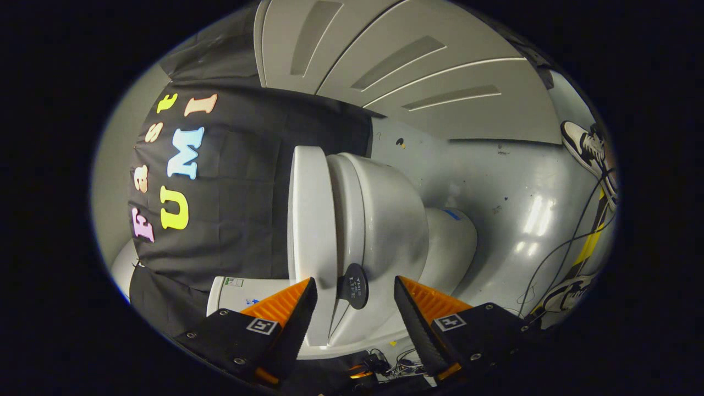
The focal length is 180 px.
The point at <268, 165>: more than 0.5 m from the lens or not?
yes
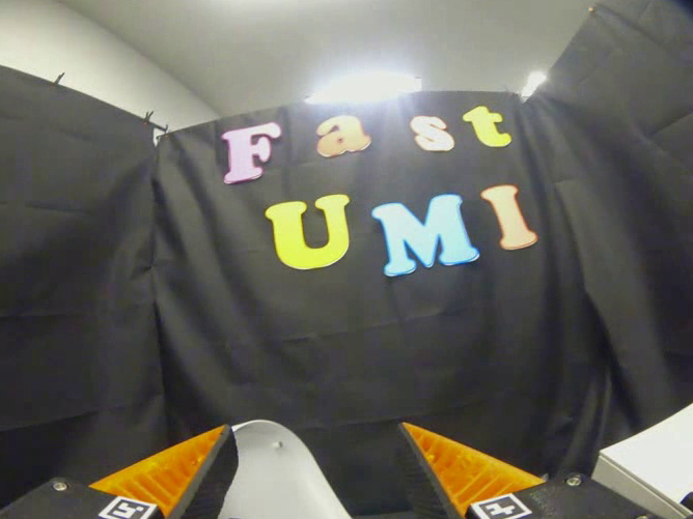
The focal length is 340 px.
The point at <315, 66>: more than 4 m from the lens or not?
no
